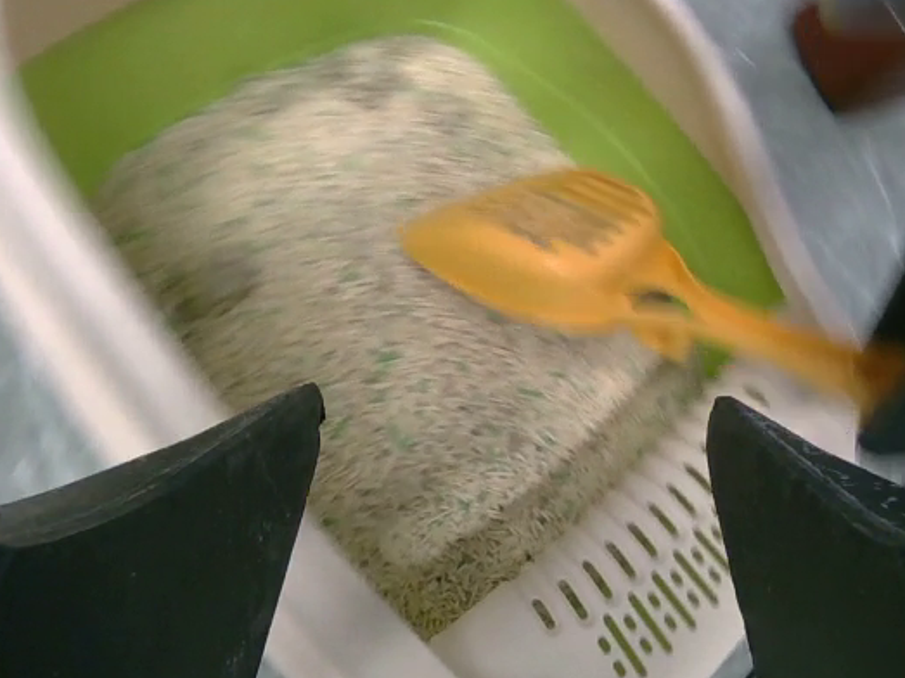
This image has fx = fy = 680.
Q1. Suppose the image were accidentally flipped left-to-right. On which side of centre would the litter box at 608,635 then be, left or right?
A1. Left.

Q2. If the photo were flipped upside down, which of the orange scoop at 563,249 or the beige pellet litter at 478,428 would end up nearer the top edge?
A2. The beige pellet litter.

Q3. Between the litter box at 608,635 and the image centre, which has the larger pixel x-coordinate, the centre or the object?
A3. The object.

